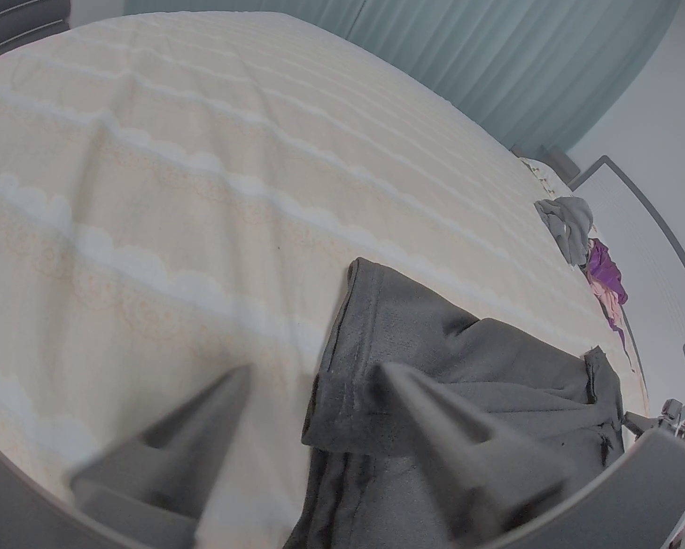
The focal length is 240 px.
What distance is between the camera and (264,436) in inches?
3.35

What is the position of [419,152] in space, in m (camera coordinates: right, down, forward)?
(0.111, -0.167, 0.310)

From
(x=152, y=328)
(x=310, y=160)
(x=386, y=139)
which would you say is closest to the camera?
(x=152, y=328)

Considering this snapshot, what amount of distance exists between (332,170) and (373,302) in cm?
11.3

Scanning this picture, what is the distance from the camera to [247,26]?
364 mm

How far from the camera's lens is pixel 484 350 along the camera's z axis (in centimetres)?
16.7

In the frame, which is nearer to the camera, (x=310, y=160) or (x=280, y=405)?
(x=280, y=405)

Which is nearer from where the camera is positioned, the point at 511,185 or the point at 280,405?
the point at 280,405

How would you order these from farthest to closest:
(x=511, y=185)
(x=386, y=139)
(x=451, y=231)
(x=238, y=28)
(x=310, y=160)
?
(x=511, y=185), (x=238, y=28), (x=386, y=139), (x=451, y=231), (x=310, y=160)

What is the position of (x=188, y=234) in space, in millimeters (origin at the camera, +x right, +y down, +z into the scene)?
(-76, -18, 105)

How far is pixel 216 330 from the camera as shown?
9.5 centimetres

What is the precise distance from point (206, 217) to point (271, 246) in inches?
1.49

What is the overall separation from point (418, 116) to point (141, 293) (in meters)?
0.54

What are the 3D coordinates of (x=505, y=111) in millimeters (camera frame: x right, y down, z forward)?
(1093, -1014, 1219)

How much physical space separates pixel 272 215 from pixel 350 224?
0.182 ft

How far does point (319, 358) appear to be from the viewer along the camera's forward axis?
11.2 centimetres

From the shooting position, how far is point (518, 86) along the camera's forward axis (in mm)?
1063

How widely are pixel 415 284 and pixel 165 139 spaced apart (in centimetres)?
19.3

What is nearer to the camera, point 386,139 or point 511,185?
point 386,139

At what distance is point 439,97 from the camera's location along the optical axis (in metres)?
0.89

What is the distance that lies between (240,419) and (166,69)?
0.30 meters

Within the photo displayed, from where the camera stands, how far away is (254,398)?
9.1 centimetres

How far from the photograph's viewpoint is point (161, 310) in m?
0.09
